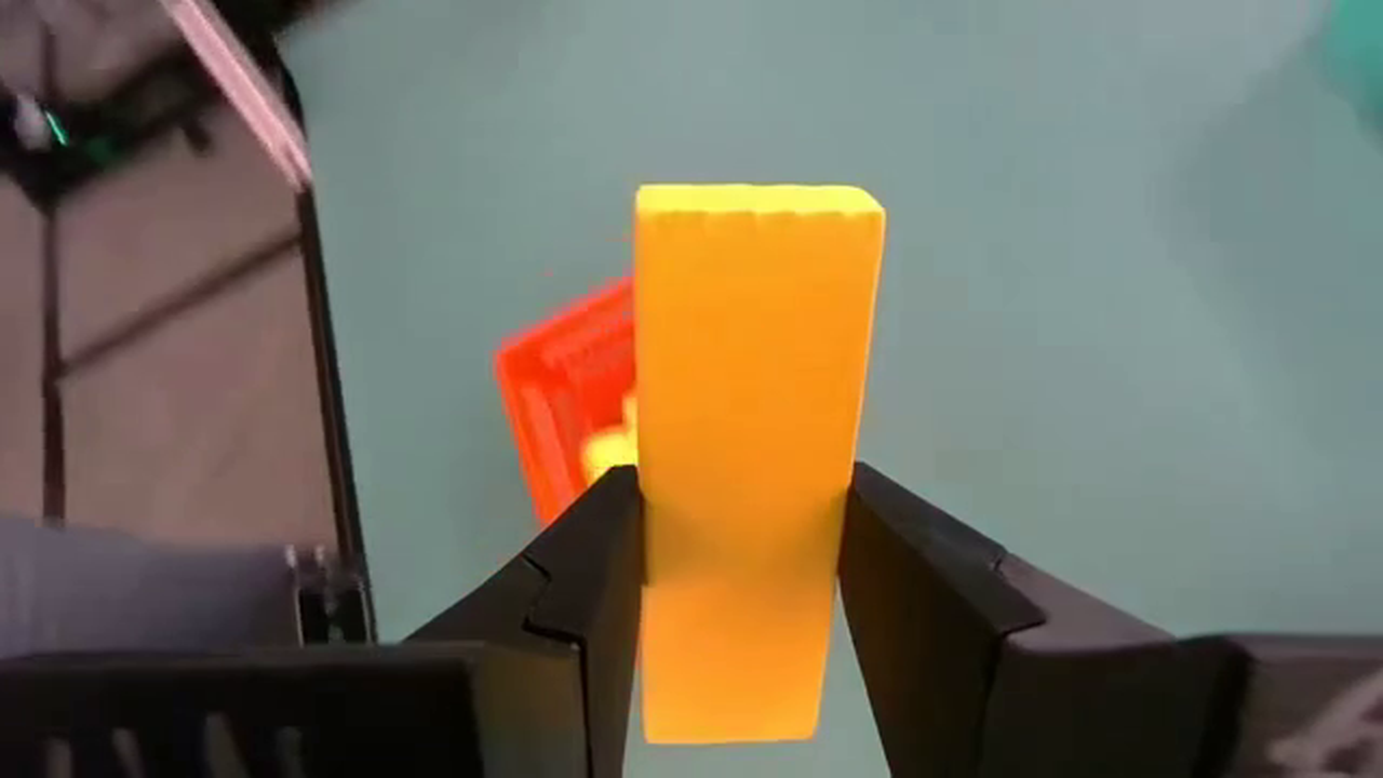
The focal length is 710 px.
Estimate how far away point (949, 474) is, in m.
0.315
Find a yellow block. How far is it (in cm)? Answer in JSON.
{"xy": [757, 256], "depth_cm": 8.4}
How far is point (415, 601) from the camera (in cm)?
39.4
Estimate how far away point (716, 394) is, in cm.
9.1
